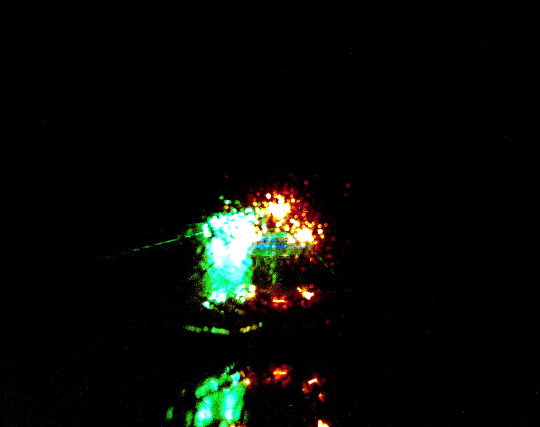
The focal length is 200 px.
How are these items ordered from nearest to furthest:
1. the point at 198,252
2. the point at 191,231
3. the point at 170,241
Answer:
the point at 198,252 → the point at 170,241 → the point at 191,231

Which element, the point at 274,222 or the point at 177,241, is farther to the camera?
the point at 177,241

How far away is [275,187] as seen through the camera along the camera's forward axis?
5.48 m

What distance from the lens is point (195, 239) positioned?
11.7 meters

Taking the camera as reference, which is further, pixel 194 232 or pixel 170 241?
pixel 194 232

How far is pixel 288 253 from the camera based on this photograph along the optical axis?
5.34 metres

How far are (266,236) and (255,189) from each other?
1266 mm

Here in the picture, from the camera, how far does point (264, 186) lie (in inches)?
213

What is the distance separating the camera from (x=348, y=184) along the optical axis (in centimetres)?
2495

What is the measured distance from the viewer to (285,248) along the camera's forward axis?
5325 mm

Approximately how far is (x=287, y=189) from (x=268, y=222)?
3.34 ft

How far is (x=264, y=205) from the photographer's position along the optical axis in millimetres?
5442

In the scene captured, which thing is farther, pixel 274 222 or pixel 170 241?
pixel 170 241

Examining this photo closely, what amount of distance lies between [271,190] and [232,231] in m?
10.3

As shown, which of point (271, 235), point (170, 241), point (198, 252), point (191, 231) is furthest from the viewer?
point (191, 231)

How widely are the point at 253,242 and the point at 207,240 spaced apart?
6.39m

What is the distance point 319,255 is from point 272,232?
8.99 ft

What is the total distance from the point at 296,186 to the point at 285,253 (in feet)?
5.77

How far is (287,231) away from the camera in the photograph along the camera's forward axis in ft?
17.7

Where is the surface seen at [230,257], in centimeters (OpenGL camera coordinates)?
(-151, -157, -705)

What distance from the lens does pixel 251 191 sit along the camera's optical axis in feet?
18.2

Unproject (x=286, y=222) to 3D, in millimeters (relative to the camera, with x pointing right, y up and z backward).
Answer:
(341, -273, -5370)

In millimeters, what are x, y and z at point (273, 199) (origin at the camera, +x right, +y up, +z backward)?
(-13, 352, -5436)
